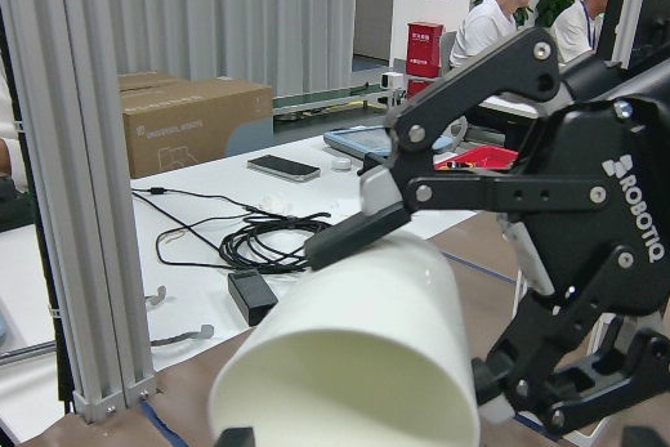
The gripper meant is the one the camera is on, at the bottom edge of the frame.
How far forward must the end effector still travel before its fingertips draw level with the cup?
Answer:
61mm
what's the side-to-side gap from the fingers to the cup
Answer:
31mm left
